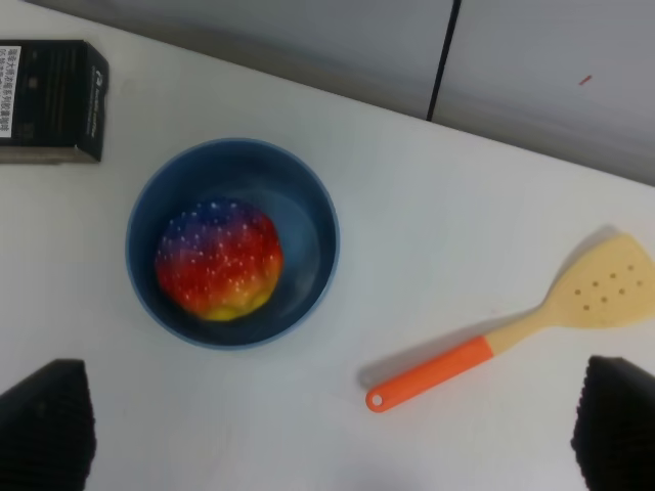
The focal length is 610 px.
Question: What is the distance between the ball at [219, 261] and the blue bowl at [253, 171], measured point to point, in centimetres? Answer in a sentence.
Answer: It's about 6.1 centimeters.

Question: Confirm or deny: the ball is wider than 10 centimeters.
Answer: no

